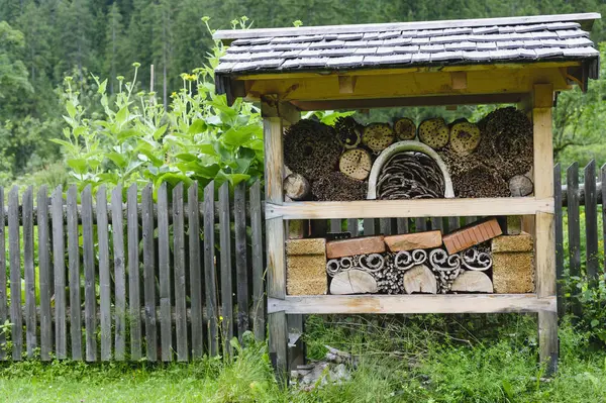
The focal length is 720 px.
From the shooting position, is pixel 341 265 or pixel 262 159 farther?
pixel 262 159

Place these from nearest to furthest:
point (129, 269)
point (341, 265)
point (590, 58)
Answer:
point (590, 58)
point (341, 265)
point (129, 269)

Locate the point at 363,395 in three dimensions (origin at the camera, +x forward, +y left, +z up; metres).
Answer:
(4.80, -0.40, -1.30)

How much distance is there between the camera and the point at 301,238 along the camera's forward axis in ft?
17.7

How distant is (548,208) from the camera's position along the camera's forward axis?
16.2ft

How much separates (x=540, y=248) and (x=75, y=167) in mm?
4240

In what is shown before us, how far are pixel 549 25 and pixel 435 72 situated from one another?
3.03 ft

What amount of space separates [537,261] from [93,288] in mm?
3745

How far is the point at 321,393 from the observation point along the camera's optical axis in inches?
194

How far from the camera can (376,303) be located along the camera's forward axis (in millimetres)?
5133

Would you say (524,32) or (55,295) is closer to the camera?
(524,32)

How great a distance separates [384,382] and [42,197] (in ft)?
11.3

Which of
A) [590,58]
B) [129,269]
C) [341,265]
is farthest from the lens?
[129,269]

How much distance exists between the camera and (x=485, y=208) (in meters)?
4.98

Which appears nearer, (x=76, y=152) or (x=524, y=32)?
(x=524, y=32)

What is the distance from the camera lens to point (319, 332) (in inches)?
247

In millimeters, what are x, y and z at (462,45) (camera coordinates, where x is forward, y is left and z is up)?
(4816, -1069, 1046)

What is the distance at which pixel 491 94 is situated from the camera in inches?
240

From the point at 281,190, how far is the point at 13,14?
1758 inches

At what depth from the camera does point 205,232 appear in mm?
6062

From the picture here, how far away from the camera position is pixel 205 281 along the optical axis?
242 inches

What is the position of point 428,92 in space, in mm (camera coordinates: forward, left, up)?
(5215, -915, 794)

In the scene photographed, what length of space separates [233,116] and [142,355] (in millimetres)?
2246
